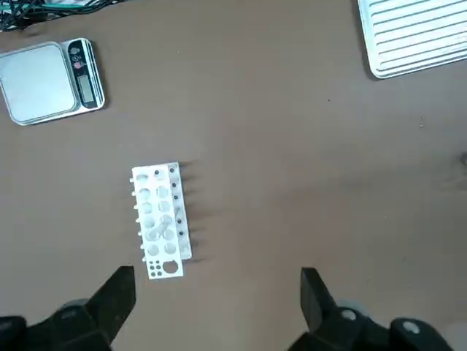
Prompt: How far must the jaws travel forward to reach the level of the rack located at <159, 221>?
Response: approximately 15.1 in

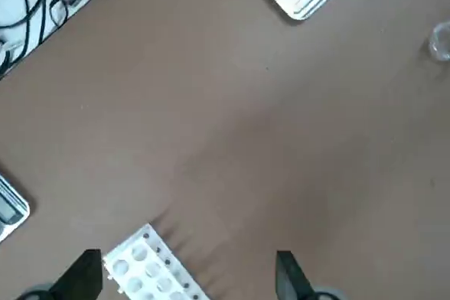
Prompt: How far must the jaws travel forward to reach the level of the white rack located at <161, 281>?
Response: approximately 10.5 in

